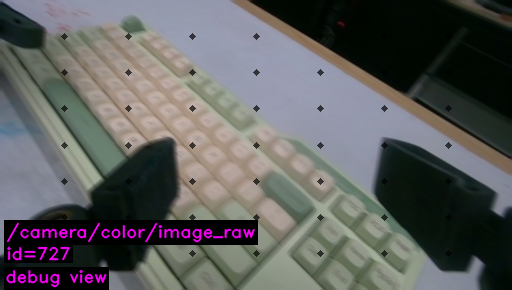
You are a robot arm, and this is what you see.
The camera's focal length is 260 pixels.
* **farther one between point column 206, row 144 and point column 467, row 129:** point column 467, row 129
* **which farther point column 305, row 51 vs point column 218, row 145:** point column 305, row 51
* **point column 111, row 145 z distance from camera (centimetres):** 17.9
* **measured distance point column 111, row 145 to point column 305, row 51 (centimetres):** 35.7
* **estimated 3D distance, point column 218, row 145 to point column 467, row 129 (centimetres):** 164.5
